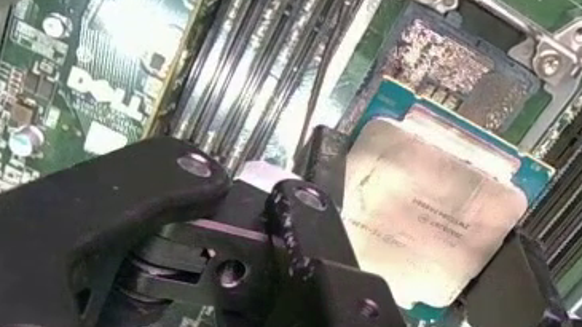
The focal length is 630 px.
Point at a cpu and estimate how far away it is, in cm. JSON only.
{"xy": [428, 217], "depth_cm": 15.0}
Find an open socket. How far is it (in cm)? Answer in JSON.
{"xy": [452, 63], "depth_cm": 20.6}
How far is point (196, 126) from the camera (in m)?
0.220
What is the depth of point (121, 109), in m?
0.220
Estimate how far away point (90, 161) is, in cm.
9.5
